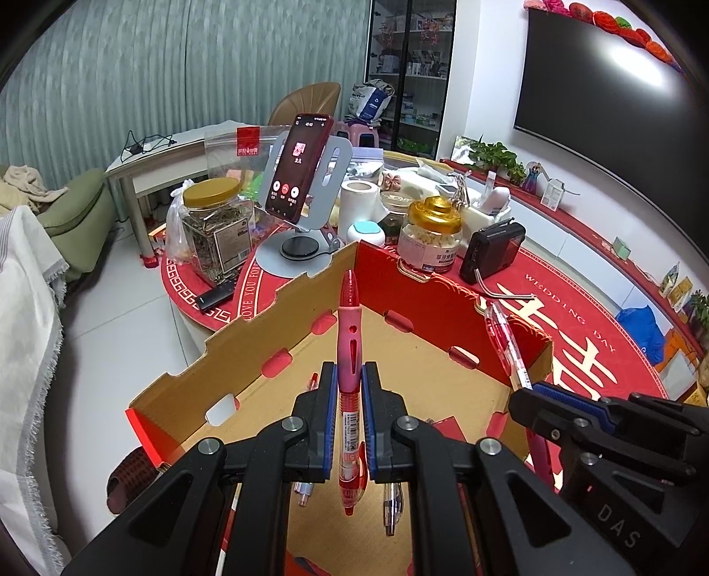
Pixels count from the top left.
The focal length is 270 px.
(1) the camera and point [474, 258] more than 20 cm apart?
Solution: Yes
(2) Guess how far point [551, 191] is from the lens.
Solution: 126.6 cm
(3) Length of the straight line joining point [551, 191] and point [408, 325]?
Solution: 170.4 cm
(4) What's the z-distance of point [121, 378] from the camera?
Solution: 66.5 cm
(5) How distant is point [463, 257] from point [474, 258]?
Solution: 6.5 cm
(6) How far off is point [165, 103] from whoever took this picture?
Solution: 117.8 cm
